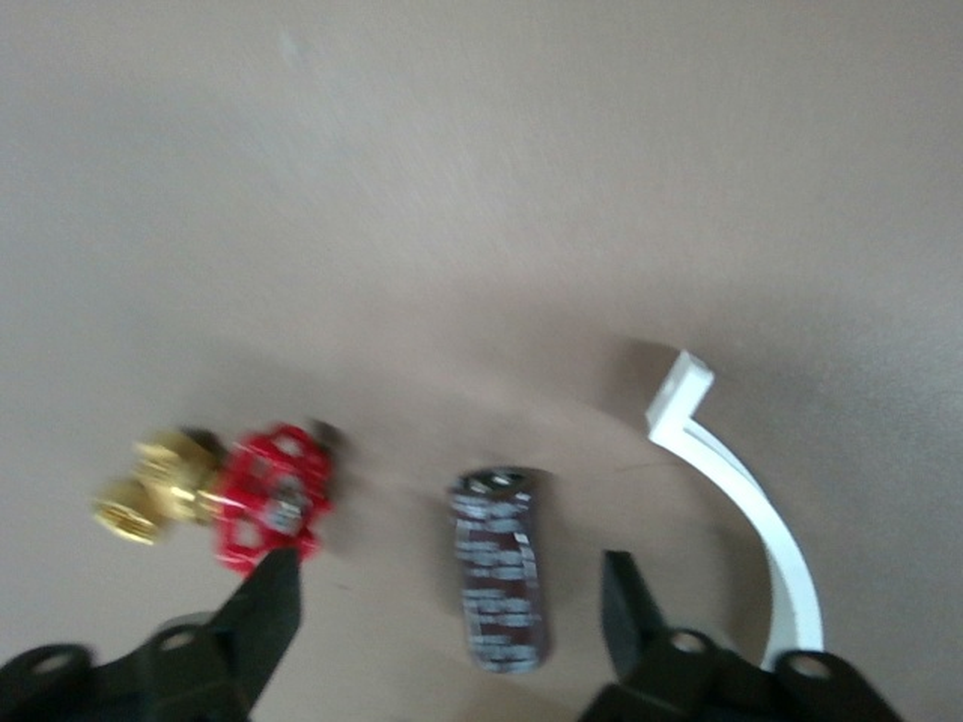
How far is the single electrolytic capacitor beyond where the jaws currently end, along the gripper axis?
About 1.5 cm along the axis.

sideways offset the single electrolytic capacitor vs gripper
From here, 1.4 cm right.

